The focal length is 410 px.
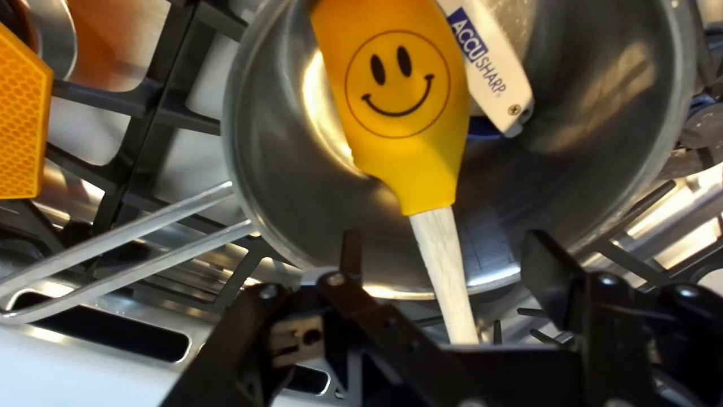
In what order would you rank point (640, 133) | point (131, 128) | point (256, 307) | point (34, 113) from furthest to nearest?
point (131, 128), point (34, 113), point (640, 133), point (256, 307)

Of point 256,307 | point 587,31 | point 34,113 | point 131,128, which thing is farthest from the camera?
point 131,128

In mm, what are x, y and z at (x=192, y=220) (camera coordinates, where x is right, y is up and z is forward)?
(-132, -12, 318)

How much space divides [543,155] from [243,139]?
0.164 meters

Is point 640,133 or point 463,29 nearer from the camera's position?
point 640,133

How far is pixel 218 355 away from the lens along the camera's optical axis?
0.090 m

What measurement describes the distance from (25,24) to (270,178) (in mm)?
206

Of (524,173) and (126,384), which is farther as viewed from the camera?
(126,384)

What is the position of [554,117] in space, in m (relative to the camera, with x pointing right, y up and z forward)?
(0.107, 0.049, 0.233)

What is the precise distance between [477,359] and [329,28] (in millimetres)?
161

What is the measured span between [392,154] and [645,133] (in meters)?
0.105

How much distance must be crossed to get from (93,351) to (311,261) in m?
0.274

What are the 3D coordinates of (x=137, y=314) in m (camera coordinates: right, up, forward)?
(-0.191, -0.092, 0.350)

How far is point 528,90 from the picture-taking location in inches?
9.03

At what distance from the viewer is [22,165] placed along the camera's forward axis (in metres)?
0.255

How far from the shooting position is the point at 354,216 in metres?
0.232

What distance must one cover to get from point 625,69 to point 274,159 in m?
0.160

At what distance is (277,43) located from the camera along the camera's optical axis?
8.34 inches

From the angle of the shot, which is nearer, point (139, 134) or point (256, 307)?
point (256, 307)

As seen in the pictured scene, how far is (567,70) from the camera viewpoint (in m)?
0.216

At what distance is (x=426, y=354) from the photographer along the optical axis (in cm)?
8.4

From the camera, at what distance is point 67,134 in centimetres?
27.4

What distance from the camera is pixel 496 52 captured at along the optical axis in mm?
215
